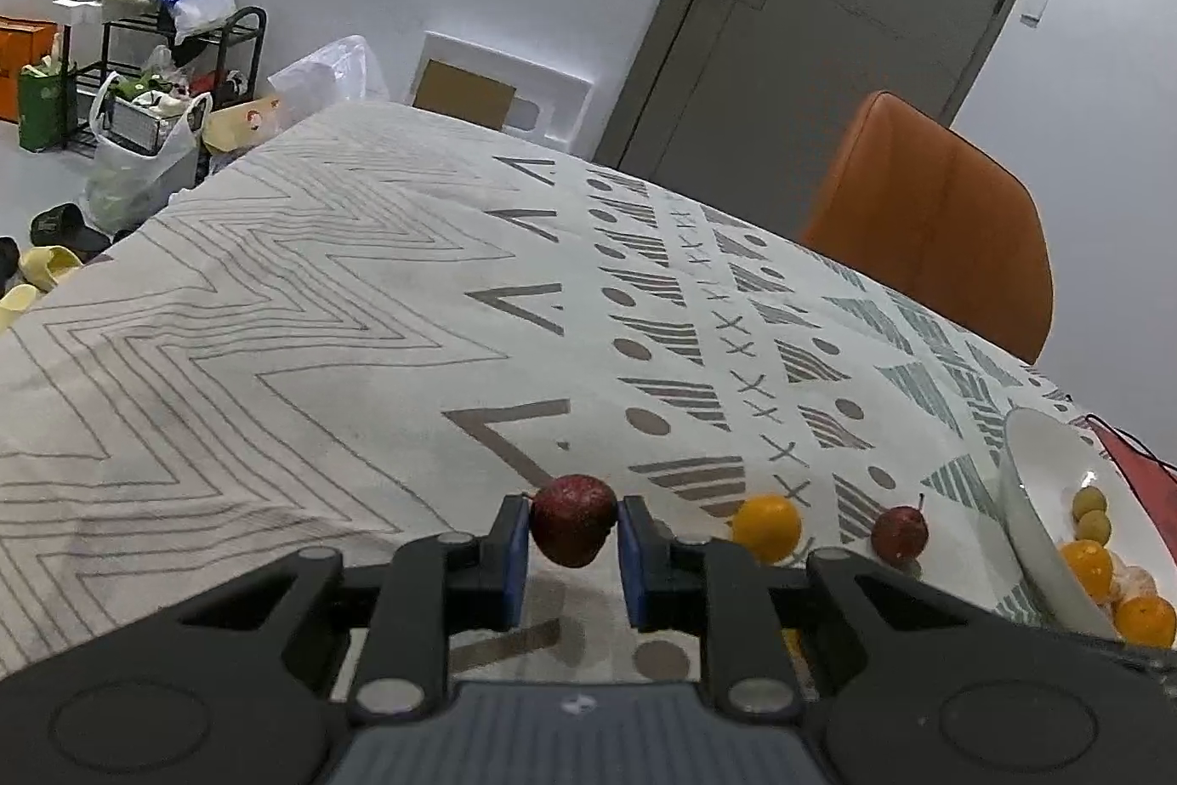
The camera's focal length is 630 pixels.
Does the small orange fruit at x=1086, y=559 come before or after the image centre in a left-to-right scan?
after
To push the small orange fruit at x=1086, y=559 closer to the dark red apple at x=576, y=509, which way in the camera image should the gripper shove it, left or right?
left
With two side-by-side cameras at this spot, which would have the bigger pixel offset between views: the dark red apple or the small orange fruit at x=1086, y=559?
the dark red apple
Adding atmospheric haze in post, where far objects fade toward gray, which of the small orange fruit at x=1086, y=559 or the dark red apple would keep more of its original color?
the dark red apple
